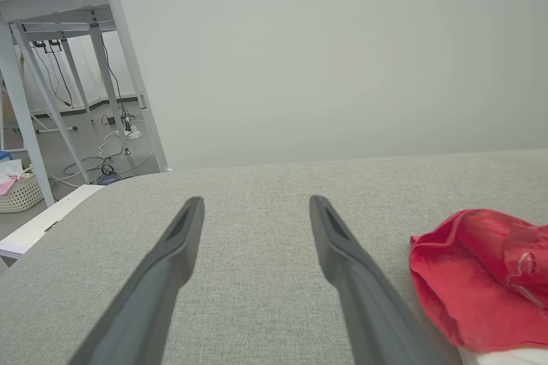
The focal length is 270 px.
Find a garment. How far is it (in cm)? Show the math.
Location: (503, 269)
Edge pixels: (501, 213), (501, 350)
Size in pixels = 350 - 213 = 137 px
Actual size: about 9.3 cm
Distance = focal length * actual size / size in pixels = 270 * 9.3 / 137 = 18.3 cm
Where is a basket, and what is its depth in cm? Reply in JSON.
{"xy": [22, 197], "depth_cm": 117.5}
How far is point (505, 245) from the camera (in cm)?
18.0
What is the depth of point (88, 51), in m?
2.487
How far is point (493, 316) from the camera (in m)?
0.174
